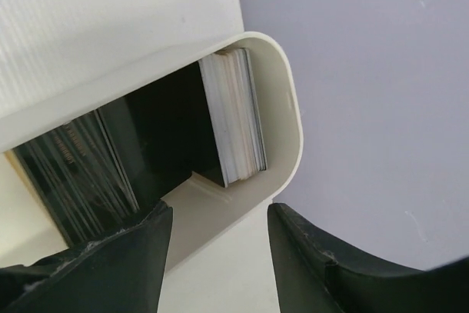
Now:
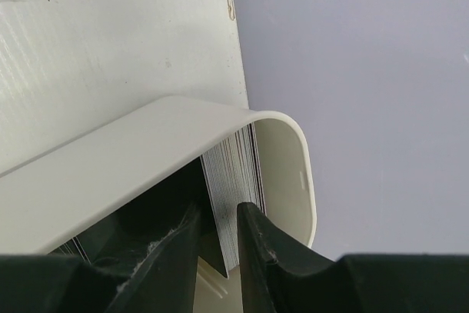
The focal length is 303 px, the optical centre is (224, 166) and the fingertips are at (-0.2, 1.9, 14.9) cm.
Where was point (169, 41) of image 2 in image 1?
[184, 2]
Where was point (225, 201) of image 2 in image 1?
[225, 115]
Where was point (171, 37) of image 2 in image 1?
out of view
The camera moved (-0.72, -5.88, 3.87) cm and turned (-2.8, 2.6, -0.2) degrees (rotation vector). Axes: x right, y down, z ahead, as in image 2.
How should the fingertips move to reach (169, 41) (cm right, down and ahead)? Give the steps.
Match in image 1: (184, 2)
Lens distortion: small
Without the rotation = (184, 2) rotated by (2.8, -2.6, 0.2) degrees = (169, -19)
Shift in y = -19 - 41 = -60 px
Pixels from centre = -19 - 166 = -185 px
Depth = (focal length · move down - pixels from centre · move ahead) / shift = (303 · (-5.88) - (-185) · 3.87) / (-60) = (-1781.64 - (-715.95)) / (-60) = -1065.69 / (-60) = 17.8 cm
Right of the camera = (x - centre x) · depth / focal length = (169 - 224) · 17.8 / 303 = -3.2 cm
Down from the camera = (y - centre y) · depth / focal length = (41 - 166) · 17.8 / 303 = -7.3 cm
From the fingertips = (right, down, depth) - fingertips = (-3.2, -7.3, 17.8) - (-0.2, 1.9, 14.9) = (-3.0, -9.2, 2.9) cm
Between the fingers? no
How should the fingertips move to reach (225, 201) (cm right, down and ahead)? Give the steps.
Match in image 1: (225, 115)
Lens distortion: small
Without the rotation = (225, 115) rotated by (2.8, -2.6, 0.2) degrees = (211, 100)
Shift in y = 100 - 201 = -101 px
Pixels from centre = 100 - 166 = -66 px
Depth = (focal length · move down - pixels from centre · move ahead) / shift = (303 · (-5.88) - (-66) · 3.87) / (-101) = (-1781.64 - (-255.42)) / (-101) = -1526.22 / (-101) = 15.1 cm
Right of the camera = (x - centre x) · depth / focal length = (225 - 224) · 15.1 / 303 = 0.0 cm
Down from the camera = (y - centre y) · depth / focal length = (201 - 166) · 15.1 / 303 = 1.7 cm
From the fingertips = (right, down, depth) - fingertips = (0.0, 1.7, 15.1) - (-0.2, 1.9, 14.9) = (0.2, -0.2, 0.2) cm
Between the fingers? yes
